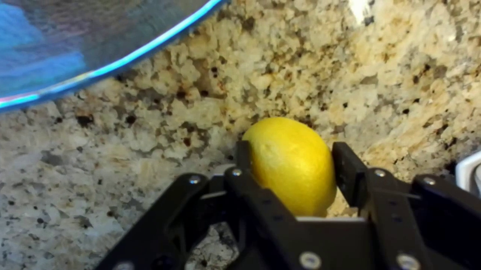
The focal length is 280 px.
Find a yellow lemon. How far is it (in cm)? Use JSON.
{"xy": [297, 176], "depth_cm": 14.7}
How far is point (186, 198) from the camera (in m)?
0.10
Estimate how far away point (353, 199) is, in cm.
13.8
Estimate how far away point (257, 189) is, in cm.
10.5
